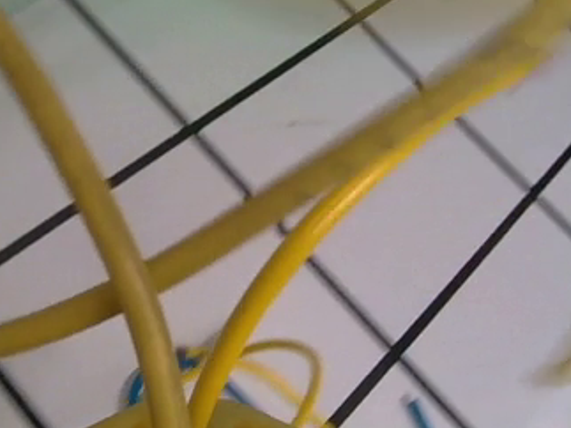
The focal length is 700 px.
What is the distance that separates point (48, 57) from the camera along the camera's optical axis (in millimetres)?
229

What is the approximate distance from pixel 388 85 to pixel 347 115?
1.08 inches

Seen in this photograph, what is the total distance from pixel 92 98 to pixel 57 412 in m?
0.104

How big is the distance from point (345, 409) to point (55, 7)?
0.548ft

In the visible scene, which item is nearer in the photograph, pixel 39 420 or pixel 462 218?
pixel 39 420

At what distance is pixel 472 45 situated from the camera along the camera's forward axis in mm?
318

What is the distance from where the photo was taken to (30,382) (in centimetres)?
18.4

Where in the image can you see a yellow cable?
(147,372)

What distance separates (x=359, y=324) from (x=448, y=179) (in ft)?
0.248

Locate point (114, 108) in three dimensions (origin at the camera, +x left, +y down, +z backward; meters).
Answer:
(0.058, -0.036, -0.231)

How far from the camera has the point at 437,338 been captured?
0.243 meters

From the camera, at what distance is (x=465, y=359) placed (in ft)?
0.801

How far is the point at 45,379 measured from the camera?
0.186m

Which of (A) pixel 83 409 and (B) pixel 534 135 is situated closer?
(A) pixel 83 409

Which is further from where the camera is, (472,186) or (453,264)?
(472,186)

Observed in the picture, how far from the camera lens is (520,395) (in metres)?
0.247

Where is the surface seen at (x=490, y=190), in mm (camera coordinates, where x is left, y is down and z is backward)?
(-78, -10, -284)

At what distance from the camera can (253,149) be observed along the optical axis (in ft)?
0.811
